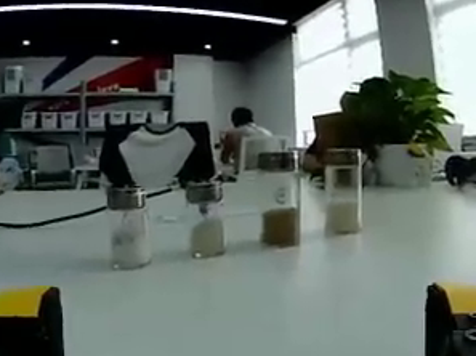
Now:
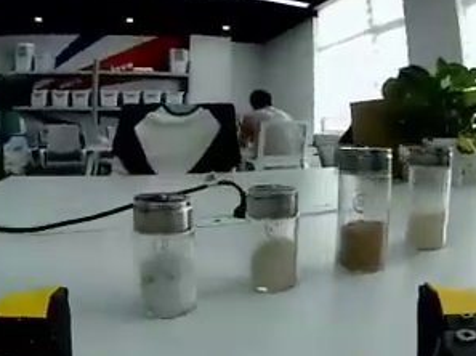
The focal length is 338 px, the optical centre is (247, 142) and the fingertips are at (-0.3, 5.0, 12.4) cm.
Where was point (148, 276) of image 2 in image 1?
[116, 240]
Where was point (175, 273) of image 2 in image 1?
[134, 235]
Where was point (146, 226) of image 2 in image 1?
[114, 205]
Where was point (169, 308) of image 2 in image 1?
[130, 261]
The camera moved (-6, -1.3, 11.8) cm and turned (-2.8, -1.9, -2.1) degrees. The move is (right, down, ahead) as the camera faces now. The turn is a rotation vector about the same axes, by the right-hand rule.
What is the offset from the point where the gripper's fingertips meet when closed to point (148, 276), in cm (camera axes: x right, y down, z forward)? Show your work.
In image 1: (116, 240)
Lens distortion: noticeable, but triangulation still works here
Corrected for the turn = (116, 240) rotated by (2.8, 1.9, 2.1) degrees = (127, 217)
Shift in y = 217 − 276 = -59 px
Pixels from centre = 217 − 142 = 75 px
Depth = (focal length × move down − pixels from centre × move ahead) / shift = (338 × (-1.3) − 75 × 11.8) / (-59) = (-439.4 − 885) / (-59) = -1324.4 / (-59) = 22.4 cm
Right of the camera ≈ -7.2 cm
Down from the camera ≈ 9.7 cm
From the fingertips = (right, down, depth) − fingertips = (-7.2, 9.7, 22.4) − (-0.3, 5.0, 12.4) = (-6.9, 4.7, 10.0) cm
Would the fingertips close on that exact spot? no
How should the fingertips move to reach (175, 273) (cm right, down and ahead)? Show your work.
In image 1: (134, 235)
Lens distortion: noticeable, but triangulation still works here
Corrected for the turn = (134, 235) rotated by (2.8, 1.9, 2.1) degrees = (145, 213)
Shift in y = 213 − 273 = -60 px
Pixels from centre = 213 − 142 = 71 px
Depth = (focal length × move down − pixels from centre × move ahead) / shift = (338 × (-1.3) − 71 × 11.8) / (-60) = (-439.4 − 837.8) / (-60) = -1277.2 / (-60) = 21.3 cm
Right of the camera ≈ -4.8 cm
Down from the camera ≈ 8.8 cm
From the fingertips = (right, down, depth) − fingertips = (-4.8, 8.8, 21.3) − (-0.3, 5.0, 12.4) = (-4.5, 3.8, 8.9) cm
Would the fingertips close on that exact spot? no
